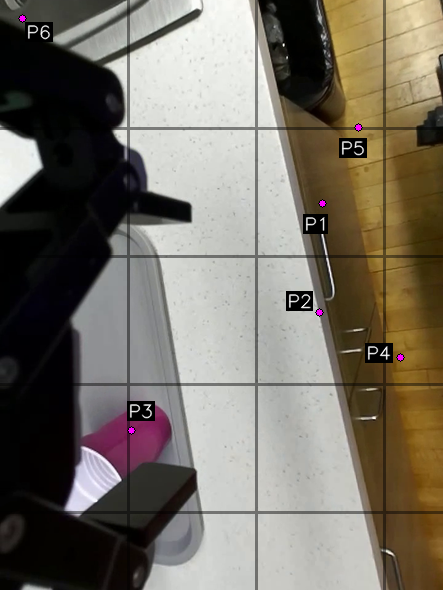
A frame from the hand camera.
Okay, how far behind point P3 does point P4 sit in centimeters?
80.7
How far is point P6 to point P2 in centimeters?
60.3
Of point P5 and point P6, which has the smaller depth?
point P6
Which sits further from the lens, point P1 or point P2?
point P1
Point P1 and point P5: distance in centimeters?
59.3
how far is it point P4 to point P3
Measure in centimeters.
100.4
